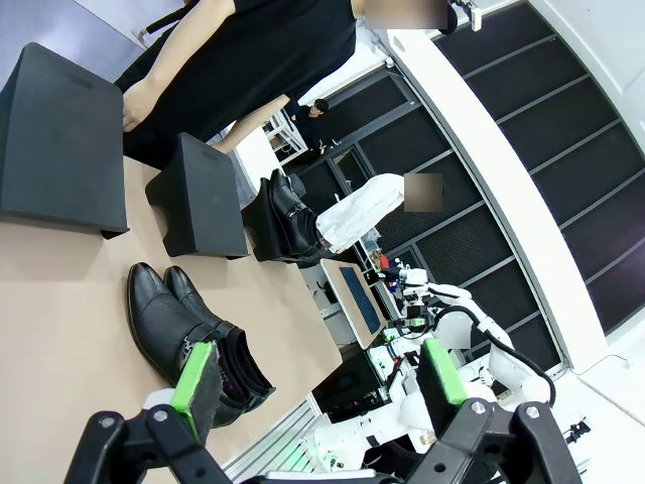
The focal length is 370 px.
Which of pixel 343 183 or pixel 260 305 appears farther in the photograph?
pixel 343 183

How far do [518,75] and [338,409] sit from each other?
4.643 metres

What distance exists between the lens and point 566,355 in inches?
141.95

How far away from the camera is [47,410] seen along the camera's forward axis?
279 mm

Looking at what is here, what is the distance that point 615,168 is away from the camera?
11.500 feet

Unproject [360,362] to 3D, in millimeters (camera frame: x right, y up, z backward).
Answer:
(226, -679, -2082)

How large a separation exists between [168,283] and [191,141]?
0.309 metres

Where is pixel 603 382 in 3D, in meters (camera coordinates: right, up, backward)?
(2.873, -1.381, -2.756)

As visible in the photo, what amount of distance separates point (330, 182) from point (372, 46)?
7.117ft

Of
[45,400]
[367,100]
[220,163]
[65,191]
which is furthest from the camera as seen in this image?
[367,100]

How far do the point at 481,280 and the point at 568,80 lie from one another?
3062mm

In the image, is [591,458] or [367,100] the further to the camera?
[367,100]

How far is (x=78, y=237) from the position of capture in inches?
17.53

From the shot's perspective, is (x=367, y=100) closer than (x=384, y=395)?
No

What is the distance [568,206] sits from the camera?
3752mm

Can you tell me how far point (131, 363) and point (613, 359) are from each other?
4482 mm

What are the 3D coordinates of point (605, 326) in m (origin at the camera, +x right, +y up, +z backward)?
(3.460, -0.962, -3.441)

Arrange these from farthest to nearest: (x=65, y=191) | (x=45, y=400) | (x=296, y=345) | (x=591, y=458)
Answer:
(x=591, y=458)
(x=296, y=345)
(x=65, y=191)
(x=45, y=400)

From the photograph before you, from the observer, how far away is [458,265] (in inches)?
178.35

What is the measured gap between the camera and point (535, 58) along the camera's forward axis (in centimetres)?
399.6

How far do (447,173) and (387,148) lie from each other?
0.931 meters

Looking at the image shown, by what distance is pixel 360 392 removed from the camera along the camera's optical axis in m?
2.092

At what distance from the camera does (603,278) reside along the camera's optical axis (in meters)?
3.510
